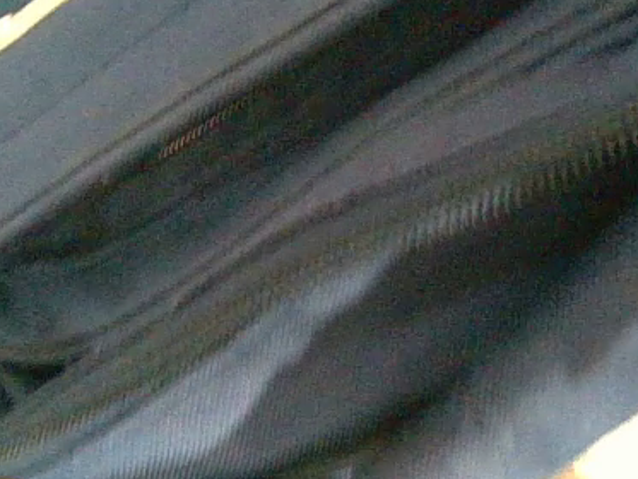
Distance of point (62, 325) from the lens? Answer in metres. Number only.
0.178
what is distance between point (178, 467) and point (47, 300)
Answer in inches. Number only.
3.2
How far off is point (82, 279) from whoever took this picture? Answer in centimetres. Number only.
18.0
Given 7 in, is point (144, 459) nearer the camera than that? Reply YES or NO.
YES.
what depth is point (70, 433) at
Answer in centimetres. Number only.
12.1
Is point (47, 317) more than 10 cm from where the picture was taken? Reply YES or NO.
YES.
